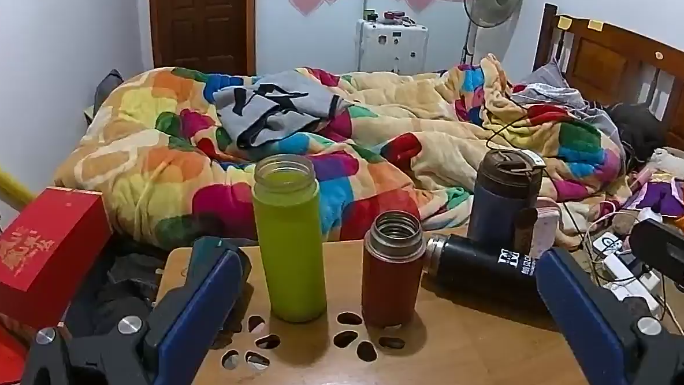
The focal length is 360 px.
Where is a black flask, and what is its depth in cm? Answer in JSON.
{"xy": [482, 273], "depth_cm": 38.3}
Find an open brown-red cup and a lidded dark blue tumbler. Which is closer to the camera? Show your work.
Open brown-red cup: pixel (391, 270), depth ~ 31.7 cm
Lidded dark blue tumbler: pixel (502, 200), depth ~ 40.1 cm
Depths: 31.7 < 40.1
Answer: open brown-red cup
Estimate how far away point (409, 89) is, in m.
1.229
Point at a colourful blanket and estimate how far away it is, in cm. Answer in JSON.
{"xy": [332, 134], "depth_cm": 90.3}
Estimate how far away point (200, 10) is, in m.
2.341
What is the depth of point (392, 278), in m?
0.322
